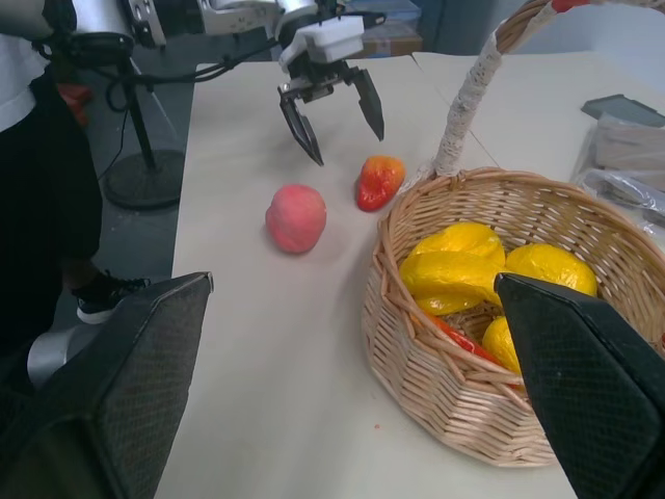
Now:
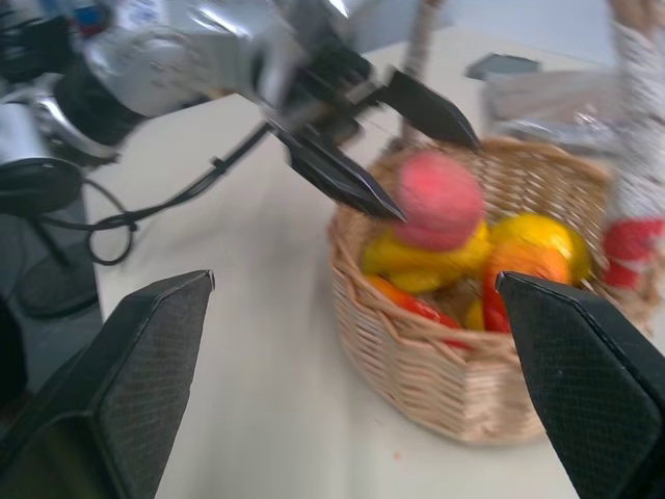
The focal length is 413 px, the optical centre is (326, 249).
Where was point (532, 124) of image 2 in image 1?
[625, 180]
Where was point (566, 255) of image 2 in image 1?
hidden
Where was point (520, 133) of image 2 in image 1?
[610, 186]
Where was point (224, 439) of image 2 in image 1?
[247, 365]
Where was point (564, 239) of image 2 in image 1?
hidden
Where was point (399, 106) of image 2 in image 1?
moved
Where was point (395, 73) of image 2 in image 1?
moved
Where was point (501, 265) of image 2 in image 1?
hidden
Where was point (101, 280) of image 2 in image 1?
[186, 199]
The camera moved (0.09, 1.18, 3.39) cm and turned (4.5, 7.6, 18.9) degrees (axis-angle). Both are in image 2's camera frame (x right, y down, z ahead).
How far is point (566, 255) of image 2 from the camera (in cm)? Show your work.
Match in image 1: hidden, so can't triangulate
Estimated depth ≈ 27.6 cm
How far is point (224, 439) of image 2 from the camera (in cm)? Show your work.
Match in image 1: (247, 365)
Lens distortion: small
With the camera's turn undone = (247, 365) rotated by (-4.5, -7.6, -18.9) degrees = (237, 434)
Shift in x = 237 − 224 = 13 px
Pixels from centre = 237 − 326 = -89 px
Depth = (focal length × move right − pixels from centre × move ahead) / shift = (413 × 0.09 − (-89) × 3.39) / 13 = (37.17 − (-301.71)) / 13 = 338.88 / 13 = 26.1 cm
